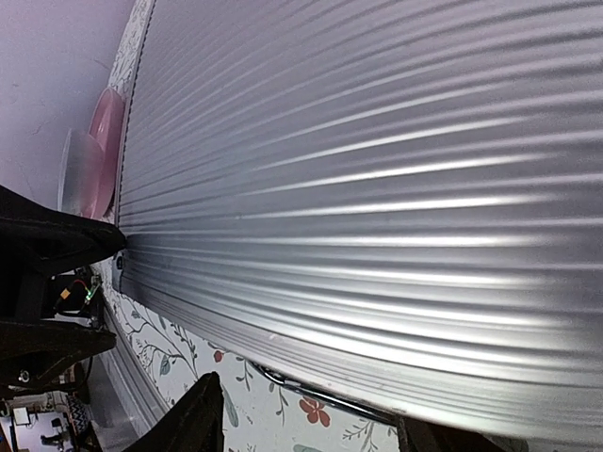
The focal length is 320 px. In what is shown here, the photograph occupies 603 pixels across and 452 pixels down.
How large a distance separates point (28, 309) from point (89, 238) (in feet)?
0.228

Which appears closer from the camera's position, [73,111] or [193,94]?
[193,94]

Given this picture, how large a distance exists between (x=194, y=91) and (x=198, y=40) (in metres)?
0.021

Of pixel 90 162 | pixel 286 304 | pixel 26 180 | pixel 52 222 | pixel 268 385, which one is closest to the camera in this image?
pixel 286 304

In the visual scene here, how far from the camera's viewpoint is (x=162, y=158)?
0.099 m

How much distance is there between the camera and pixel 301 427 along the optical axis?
133 millimetres

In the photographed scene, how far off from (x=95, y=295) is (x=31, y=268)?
0.340 metres

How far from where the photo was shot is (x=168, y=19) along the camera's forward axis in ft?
0.381

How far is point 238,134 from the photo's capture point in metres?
0.070

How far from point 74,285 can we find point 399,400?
0.541 metres

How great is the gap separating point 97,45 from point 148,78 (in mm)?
632

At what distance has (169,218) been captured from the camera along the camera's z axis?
0.306 feet

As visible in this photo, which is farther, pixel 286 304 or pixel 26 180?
pixel 26 180

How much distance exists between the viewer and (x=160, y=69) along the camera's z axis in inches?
4.42

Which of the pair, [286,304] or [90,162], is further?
[90,162]

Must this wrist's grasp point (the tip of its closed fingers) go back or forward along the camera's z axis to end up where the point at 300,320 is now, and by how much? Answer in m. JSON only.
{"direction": "back", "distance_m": 0.039}

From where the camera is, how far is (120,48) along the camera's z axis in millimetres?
486

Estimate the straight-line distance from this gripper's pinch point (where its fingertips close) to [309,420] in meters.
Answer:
0.053

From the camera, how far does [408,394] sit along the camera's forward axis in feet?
0.131

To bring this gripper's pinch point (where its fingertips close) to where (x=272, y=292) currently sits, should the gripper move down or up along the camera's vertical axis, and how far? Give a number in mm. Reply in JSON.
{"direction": "up", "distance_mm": 39}

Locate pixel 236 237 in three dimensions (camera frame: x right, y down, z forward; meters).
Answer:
(-0.014, 0.003, 0.069)

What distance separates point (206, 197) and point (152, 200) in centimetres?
3.8

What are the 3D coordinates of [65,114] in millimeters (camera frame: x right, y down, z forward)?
(-500, -231, 520)

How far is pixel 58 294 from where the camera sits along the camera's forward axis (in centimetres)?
40.0

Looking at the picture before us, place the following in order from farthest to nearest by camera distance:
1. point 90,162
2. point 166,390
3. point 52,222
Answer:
1. point 90,162
2. point 166,390
3. point 52,222

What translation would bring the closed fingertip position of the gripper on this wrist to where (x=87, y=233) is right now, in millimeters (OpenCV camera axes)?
(-87, -49, 15)

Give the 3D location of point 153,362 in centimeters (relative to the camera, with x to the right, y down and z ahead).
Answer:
(-14.0, 12.9, 25.9)
